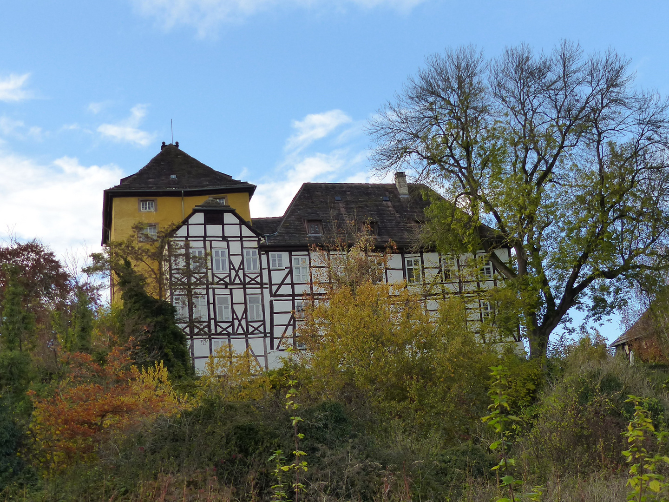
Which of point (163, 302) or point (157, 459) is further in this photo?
point (163, 302)

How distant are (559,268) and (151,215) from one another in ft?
64.0

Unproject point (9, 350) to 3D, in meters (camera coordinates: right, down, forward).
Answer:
(-8.25, 2.53, 21.21)

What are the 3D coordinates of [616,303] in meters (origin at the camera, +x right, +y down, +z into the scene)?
(9.88, 1.83, 28.48)

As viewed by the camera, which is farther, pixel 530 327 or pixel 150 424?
pixel 530 327

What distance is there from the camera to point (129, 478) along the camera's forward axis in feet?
38.5

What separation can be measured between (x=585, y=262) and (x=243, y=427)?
1809 cm

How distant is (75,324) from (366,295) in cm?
888

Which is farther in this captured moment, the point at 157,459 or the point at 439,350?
the point at 439,350

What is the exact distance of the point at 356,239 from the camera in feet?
110

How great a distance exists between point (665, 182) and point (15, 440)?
2234 cm

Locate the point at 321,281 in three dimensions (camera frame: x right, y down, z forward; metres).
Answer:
(-0.53, 1.22, 33.07)

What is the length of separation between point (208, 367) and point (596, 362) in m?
11.2

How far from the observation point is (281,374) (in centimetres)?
2531

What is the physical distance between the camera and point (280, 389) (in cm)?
2012

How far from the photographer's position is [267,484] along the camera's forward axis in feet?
39.4

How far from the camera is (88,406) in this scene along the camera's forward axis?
50.2 ft

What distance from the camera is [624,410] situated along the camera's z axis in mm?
15309

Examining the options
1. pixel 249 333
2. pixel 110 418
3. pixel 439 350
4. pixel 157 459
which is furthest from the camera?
pixel 249 333

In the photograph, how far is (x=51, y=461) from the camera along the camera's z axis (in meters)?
14.4

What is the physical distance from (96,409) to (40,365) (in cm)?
768

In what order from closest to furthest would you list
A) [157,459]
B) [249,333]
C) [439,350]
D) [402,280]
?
[157,459] < [439,350] < [402,280] < [249,333]

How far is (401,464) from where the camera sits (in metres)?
12.5
